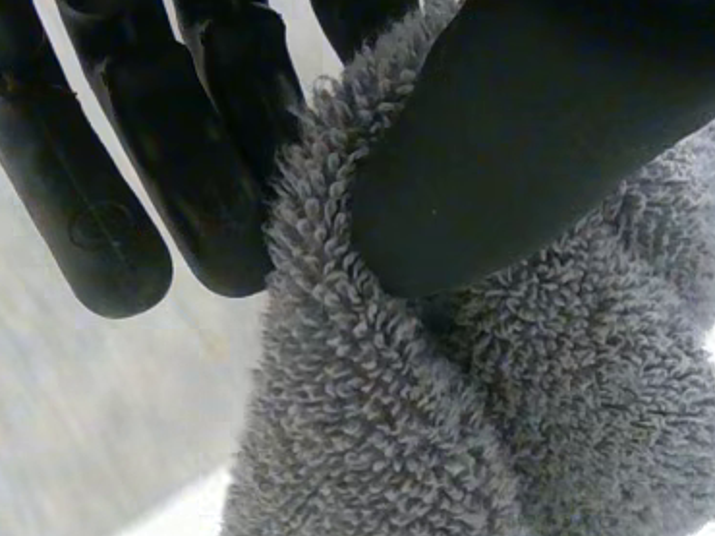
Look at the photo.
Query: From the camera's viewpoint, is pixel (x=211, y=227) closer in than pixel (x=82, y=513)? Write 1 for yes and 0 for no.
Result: 1
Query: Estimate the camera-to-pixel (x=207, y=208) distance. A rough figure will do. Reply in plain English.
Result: 13 centimeters or so.
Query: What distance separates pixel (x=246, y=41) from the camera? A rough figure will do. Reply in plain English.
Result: Roughly 14 centimeters.
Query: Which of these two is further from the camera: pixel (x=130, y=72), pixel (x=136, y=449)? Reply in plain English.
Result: Pixel (x=136, y=449) is the farther one.
